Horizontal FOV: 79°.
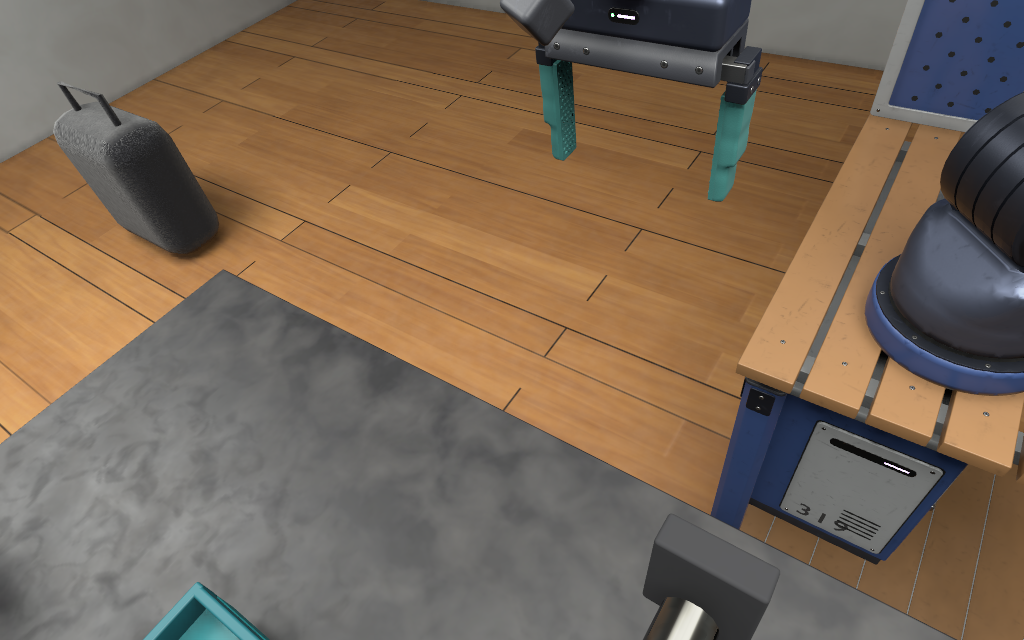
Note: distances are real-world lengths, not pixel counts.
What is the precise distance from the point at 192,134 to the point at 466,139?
1420mm

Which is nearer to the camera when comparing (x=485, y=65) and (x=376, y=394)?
(x=376, y=394)

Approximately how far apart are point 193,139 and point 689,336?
2.561m

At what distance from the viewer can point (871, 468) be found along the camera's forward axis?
2.534 feet

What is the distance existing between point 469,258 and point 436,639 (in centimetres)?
178.1

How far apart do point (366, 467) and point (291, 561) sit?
0.099 metres

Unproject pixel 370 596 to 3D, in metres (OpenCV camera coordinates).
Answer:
(-0.113, 0.221, 0.495)

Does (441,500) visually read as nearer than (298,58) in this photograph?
Yes

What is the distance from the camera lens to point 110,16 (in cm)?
326.3

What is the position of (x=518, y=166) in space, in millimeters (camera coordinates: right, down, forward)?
(27, -626, 2525)

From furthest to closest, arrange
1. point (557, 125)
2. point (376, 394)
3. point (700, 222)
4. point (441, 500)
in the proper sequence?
point (700, 222)
point (376, 394)
point (441, 500)
point (557, 125)

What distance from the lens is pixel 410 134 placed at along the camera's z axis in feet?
9.175

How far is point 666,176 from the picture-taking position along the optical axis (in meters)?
2.361

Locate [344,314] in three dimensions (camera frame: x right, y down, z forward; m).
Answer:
(-0.561, -0.018, 2.074)

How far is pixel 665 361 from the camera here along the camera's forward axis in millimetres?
1784

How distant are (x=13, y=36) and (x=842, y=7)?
12.422ft

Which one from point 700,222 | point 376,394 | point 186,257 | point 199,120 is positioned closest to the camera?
point 376,394

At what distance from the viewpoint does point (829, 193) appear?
91.6 cm

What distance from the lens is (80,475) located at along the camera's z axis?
607 millimetres

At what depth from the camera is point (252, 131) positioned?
299.5cm

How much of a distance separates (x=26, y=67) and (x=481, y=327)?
2.832 meters

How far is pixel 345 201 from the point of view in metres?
2.510

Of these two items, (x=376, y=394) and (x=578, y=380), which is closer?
(x=376, y=394)
